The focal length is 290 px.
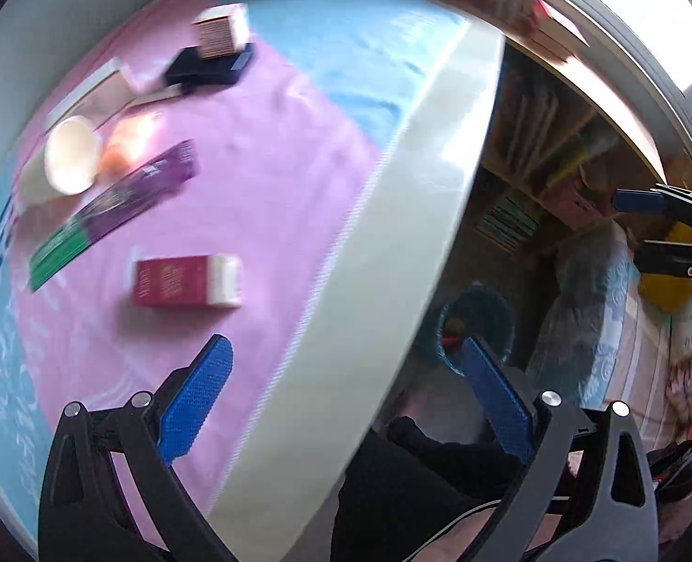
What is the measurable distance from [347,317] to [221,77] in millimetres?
232

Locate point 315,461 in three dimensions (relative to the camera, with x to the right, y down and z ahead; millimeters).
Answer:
(-19, 113, 152)

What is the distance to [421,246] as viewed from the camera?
18.8cm

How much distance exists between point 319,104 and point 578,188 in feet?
2.661

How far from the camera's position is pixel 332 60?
21.6 centimetres

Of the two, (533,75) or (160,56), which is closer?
(160,56)

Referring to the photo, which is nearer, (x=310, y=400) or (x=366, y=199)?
(x=310, y=400)

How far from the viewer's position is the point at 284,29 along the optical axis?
0.734 ft

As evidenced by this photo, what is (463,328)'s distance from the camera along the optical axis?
850 mm

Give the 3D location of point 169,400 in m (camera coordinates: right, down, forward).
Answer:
(-0.052, 0.036, 0.067)

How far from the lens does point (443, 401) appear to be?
2.886ft

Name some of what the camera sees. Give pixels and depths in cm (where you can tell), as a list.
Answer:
- purple-and-green wrapper (113,206): 16.7 cm
- white paper cup (67,159)
- dark navy box (211,68): 18.5 cm
- red-and-white box (187,281): 14.2 cm

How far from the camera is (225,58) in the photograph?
19.0 centimetres

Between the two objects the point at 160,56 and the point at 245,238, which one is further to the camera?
the point at 160,56

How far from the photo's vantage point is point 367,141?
0.650 feet

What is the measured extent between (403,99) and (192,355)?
260 mm

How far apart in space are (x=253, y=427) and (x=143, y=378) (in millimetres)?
81

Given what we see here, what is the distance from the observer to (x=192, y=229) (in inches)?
6.75
